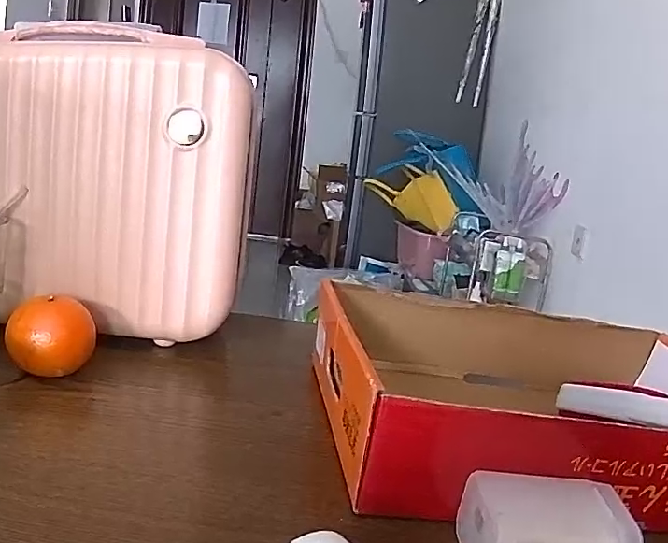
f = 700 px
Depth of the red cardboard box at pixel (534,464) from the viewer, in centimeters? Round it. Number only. 35
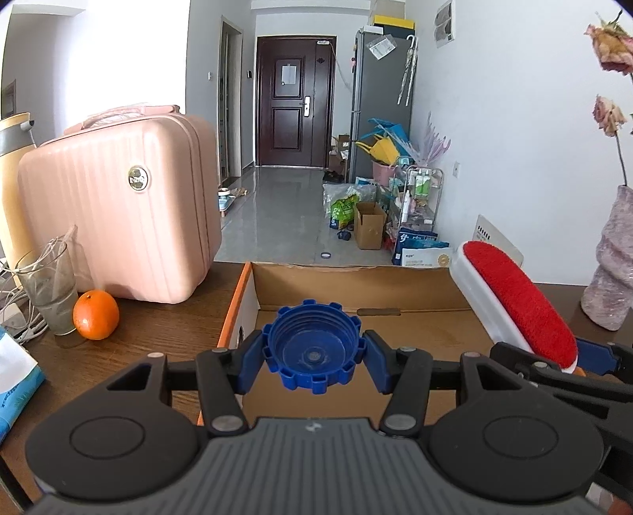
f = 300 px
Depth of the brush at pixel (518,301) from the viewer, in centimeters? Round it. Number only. 15
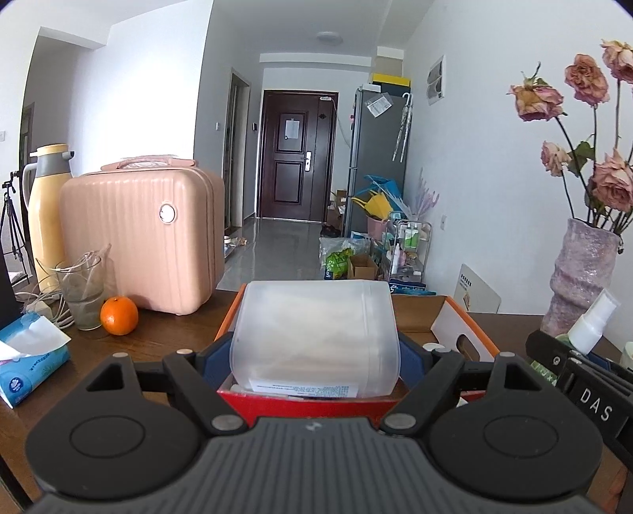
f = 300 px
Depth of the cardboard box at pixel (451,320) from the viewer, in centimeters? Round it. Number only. 42
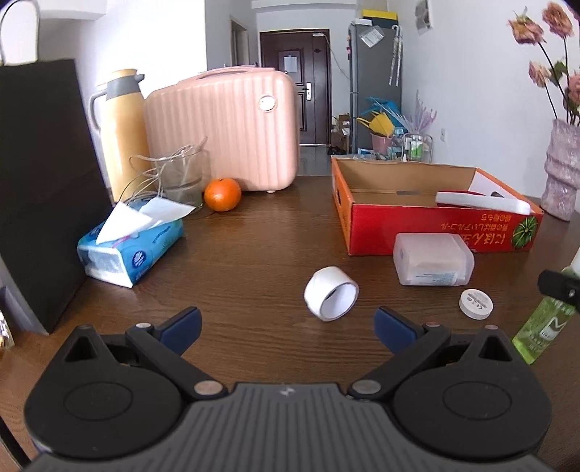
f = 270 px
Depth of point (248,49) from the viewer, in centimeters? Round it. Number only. 327
